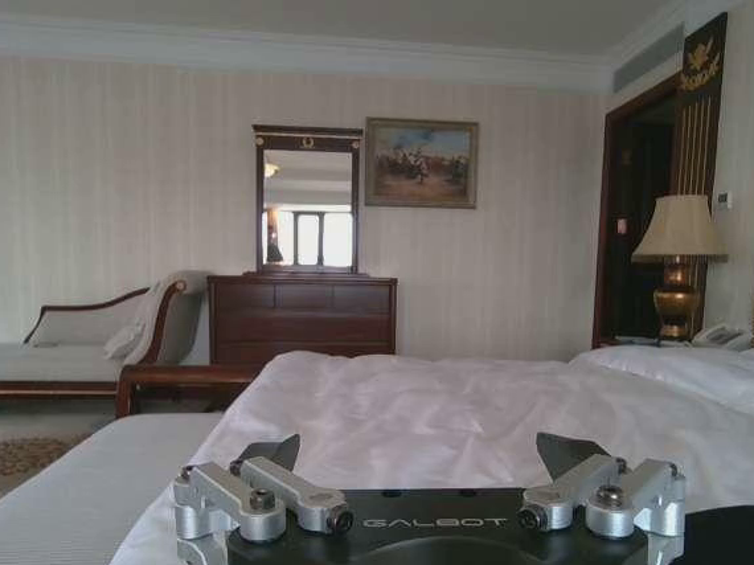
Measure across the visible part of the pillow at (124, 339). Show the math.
True span ≈ 25.1 cm
Opposite edges: (106, 358), (139, 325)
Apparent span = sqrt((139 - 106)^2 + (358 - 325)^2) = 47 px
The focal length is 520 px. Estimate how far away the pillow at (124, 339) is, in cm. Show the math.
Distance = focal length * true span / apparent span = 520 * 25.1 / 47 = 277.7 cm
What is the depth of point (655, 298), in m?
2.694
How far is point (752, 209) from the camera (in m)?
2.454
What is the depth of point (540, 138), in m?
3.777
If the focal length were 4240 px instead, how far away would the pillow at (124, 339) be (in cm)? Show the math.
Distance = focal length * true span / apparent span = 4240 * 25.1 / 47 = 2264.3 cm
